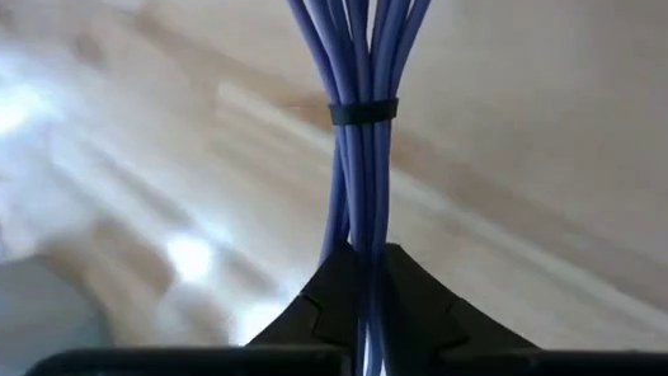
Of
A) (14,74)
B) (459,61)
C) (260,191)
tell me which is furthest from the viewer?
(14,74)

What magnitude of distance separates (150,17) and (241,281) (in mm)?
149

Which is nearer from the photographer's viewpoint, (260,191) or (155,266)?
(260,191)

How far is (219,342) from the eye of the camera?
26.7 cm

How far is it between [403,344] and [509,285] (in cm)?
8.8

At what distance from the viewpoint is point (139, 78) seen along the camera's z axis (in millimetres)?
233

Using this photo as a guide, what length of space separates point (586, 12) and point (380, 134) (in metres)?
0.068

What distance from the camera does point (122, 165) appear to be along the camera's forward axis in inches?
10.68

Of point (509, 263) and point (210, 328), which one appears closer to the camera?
point (509, 263)

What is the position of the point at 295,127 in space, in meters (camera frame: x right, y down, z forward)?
(-0.017, -0.026, 0.179)

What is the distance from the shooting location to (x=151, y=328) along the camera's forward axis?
0.318 meters

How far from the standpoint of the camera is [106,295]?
1.145ft

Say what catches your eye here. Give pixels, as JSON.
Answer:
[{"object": "dark tie", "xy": [363, 111]}]

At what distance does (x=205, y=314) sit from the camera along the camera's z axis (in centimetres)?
26.6

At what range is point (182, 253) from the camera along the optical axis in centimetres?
26.0

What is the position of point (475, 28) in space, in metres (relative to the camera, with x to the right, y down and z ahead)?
(0.043, -0.049, 0.127)

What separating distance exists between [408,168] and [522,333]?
0.072m

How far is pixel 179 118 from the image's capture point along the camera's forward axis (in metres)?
0.223
